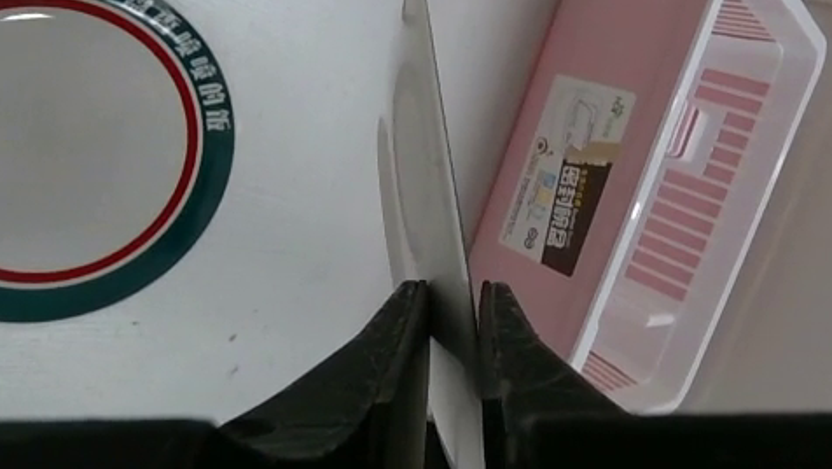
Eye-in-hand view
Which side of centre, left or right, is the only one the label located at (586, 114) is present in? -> right
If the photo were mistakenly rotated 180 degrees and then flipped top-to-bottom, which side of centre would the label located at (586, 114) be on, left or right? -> left
